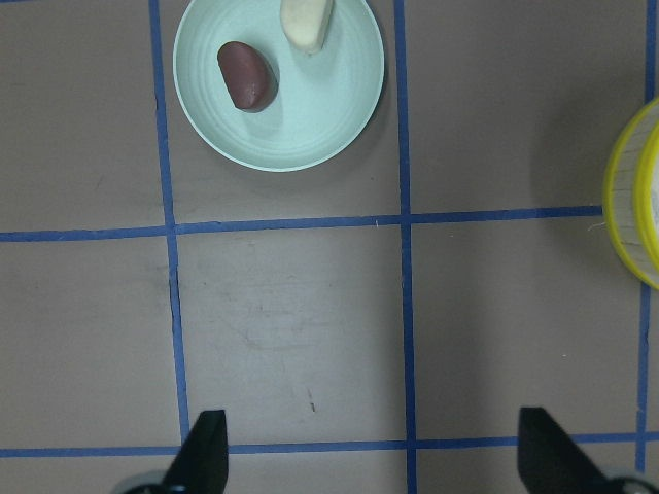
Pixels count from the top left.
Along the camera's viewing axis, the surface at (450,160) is 47.7 cm out.
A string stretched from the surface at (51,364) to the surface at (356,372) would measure 32.7 cm.
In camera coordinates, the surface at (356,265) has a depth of 49.0 cm.
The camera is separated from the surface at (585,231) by 47.9 cm.
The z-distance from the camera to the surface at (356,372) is 50.1 cm.
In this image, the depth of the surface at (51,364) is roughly 51.0 cm.
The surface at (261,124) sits 47.4 cm from the camera.
